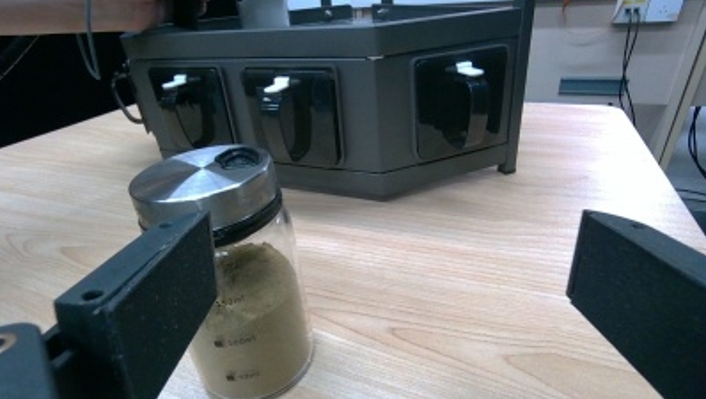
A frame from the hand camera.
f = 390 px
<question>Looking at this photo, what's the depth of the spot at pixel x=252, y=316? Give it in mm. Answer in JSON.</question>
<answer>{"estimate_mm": 138}</answer>
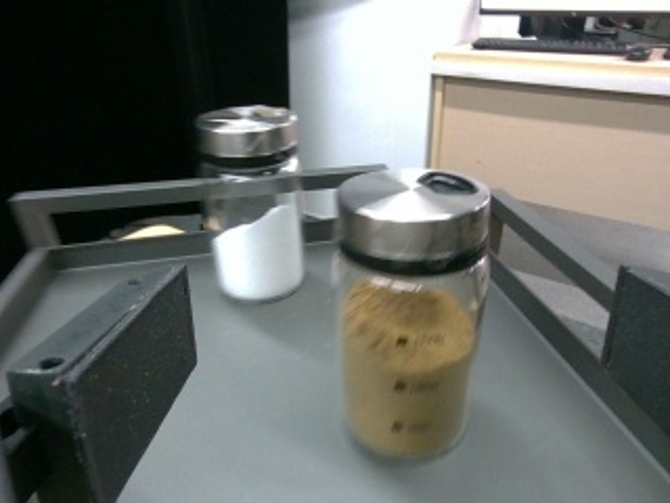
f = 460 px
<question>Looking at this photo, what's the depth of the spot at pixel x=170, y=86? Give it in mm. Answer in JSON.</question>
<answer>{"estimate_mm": 1463}</answer>
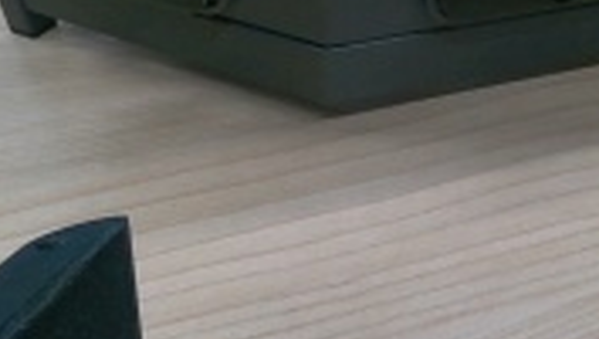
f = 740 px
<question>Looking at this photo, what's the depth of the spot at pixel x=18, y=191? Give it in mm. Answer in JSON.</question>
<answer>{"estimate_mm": 240}</answer>
